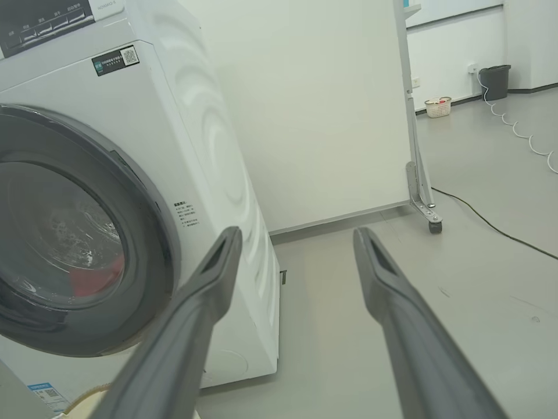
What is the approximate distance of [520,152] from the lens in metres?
1.25

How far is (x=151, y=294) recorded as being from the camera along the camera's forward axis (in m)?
0.48

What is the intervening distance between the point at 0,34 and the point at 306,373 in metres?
0.77

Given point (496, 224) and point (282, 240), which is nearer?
point (496, 224)

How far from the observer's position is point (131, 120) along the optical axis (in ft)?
1.34

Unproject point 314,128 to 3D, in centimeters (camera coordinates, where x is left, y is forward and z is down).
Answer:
(-11.7, 94.9, -26.8)

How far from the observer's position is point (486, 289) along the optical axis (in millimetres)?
665

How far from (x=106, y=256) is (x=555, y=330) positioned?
2.896 feet

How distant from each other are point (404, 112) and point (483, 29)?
1.99 m

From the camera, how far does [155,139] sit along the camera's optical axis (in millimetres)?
421

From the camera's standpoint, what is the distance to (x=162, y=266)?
46.0 cm

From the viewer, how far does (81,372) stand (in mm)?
596

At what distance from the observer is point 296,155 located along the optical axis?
0.98 m

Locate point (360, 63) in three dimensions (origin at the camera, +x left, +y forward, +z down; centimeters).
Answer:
(-25.0, 87.3, -44.7)

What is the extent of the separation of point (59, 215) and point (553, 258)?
3.595 ft

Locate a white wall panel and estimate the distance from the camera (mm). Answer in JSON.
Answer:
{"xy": [322, 104], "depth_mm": 919}

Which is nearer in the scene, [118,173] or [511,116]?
[118,173]

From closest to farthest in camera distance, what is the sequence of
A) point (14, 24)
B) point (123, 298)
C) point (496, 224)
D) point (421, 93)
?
1. point (14, 24)
2. point (123, 298)
3. point (496, 224)
4. point (421, 93)
